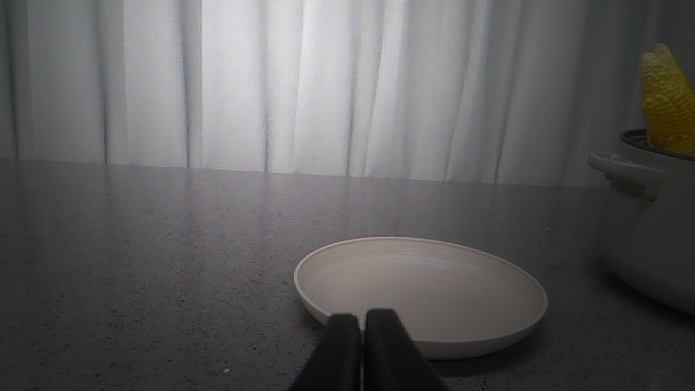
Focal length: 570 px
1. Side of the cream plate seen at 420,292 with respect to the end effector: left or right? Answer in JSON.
{"result": "right"}
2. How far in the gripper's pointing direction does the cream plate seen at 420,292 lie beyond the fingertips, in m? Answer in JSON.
{"result_m": 0.32}
